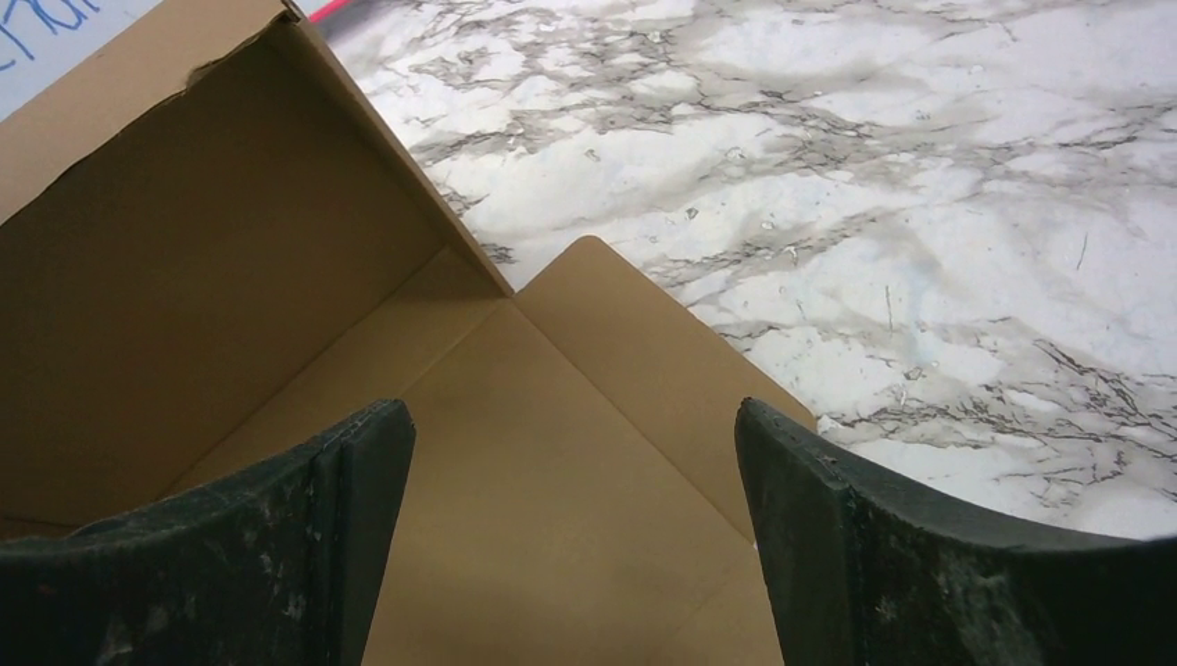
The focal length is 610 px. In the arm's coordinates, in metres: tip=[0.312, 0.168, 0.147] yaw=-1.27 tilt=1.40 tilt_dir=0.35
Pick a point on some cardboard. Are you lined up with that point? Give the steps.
Cardboard: at (226, 304)
Spot straight below the gripper: (667, 526)
Error right in the image ≈ -0.191 m
Error up in the image ≈ 0.098 m
Image right, in the arm's axes = (cos(yaw), sin(yaw)) = (cos(-1.27), sin(-1.27)) = (0.296, -0.955)
Image up, in the arm's axes = (-sin(yaw), cos(yaw)) = (0.955, 0.296)
Move = error right × image right + error up × image up = -0.191 × (0.296, -0.955) + 0.098 × (0.955, 0.296) = (0.037, 0.211) m
Target = tip + move = (0.312, 0.168) + (0.037, 0.211) = (0.349, 0.379) m
Distance to move = √(0.037² + 0.211²) = 0.214 m
Lined up (within 0.02 m)? 0.214 ≥ 0.02, so no
